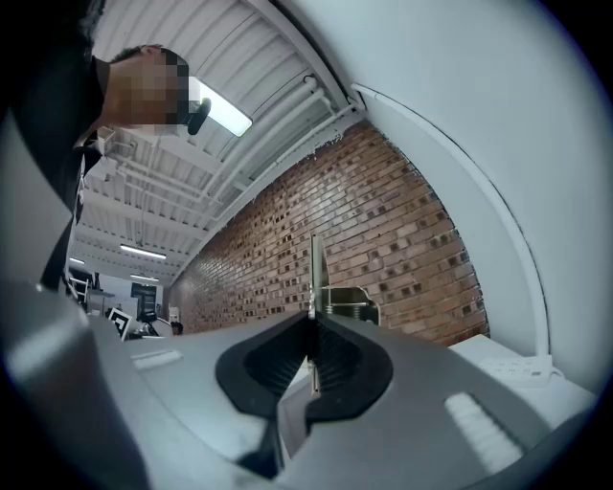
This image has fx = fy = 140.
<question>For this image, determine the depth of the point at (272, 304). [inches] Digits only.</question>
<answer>42.4</answer>
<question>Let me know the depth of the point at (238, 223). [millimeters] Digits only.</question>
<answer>1789</answer>
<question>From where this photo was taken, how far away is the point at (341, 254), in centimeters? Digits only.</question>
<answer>87.3</answer>
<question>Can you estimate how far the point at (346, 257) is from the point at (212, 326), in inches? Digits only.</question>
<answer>81.0</answer>
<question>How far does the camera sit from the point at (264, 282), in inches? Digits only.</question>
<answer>47.0</answer>
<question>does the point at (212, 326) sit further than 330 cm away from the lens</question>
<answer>No.</answer>
